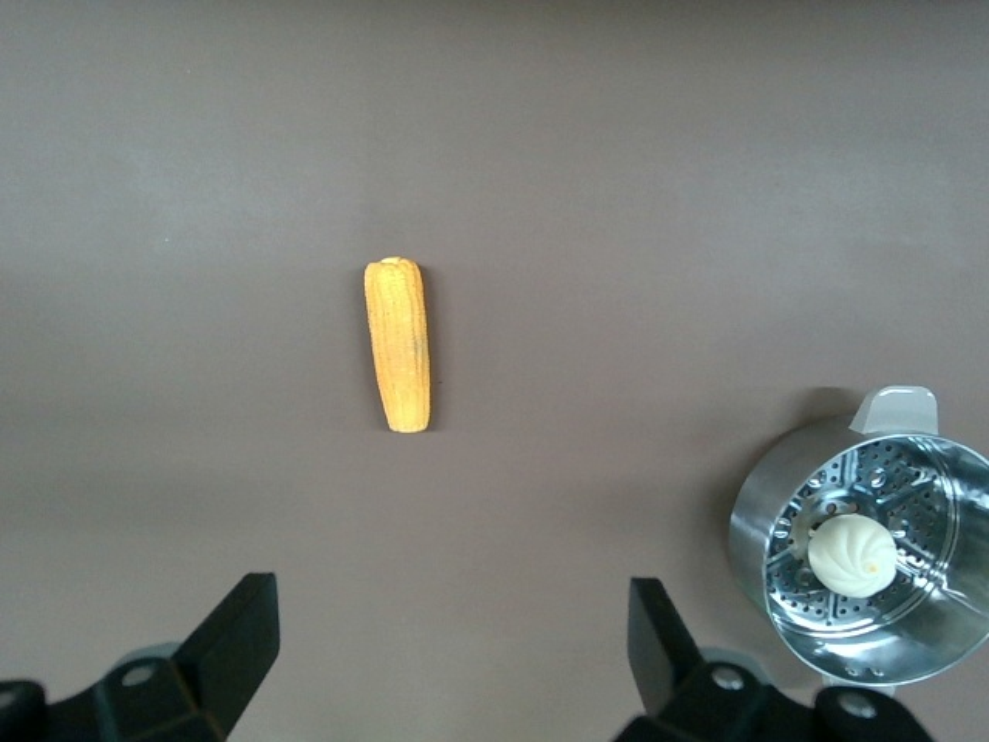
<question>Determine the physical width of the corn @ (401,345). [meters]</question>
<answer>0.050 meters</answer>
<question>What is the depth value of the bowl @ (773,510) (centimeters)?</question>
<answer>The camera is 51.9 centimeters from the bowl @ (773,510).</answer>
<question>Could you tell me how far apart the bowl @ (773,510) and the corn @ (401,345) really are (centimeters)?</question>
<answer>The distance is about 35.4 centimeters.</answer>
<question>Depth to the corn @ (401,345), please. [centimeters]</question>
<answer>I'd estimate 51.5 centimeters.</answer>
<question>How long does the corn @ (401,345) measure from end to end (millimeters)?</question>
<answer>I'd put the corn @ (401,345) at 155 millimeters.</answer>
